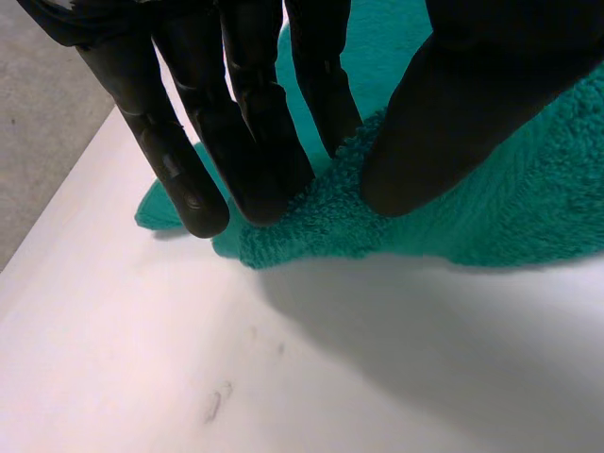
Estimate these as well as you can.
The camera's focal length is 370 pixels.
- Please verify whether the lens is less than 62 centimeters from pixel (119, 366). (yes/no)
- Yes
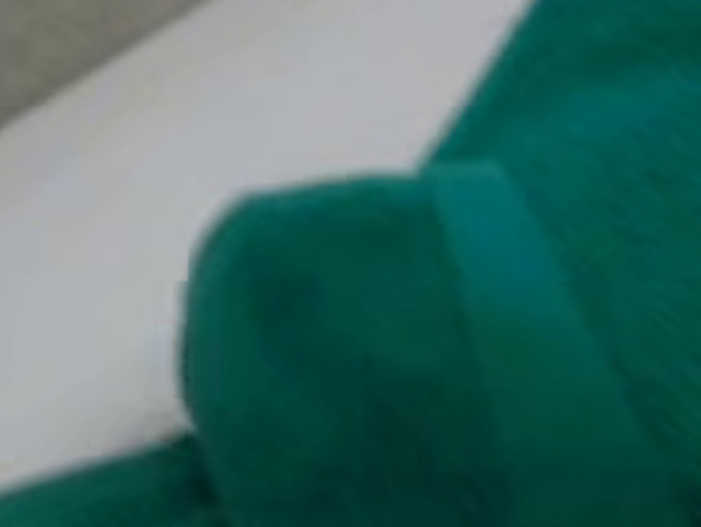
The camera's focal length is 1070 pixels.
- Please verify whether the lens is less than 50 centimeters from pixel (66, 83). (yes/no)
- No
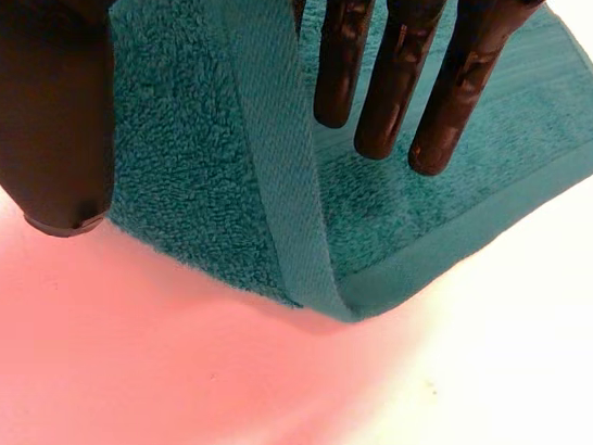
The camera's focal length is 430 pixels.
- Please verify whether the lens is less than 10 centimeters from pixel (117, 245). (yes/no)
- No
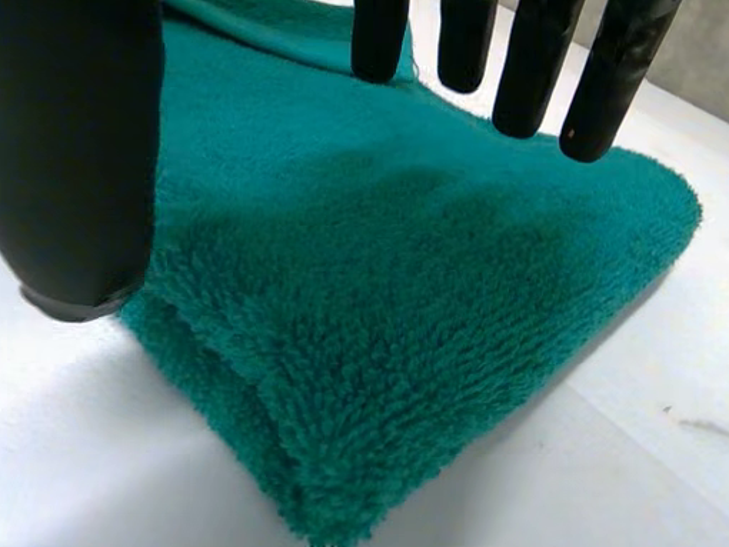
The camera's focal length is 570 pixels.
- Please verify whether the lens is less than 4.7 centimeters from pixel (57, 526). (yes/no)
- No
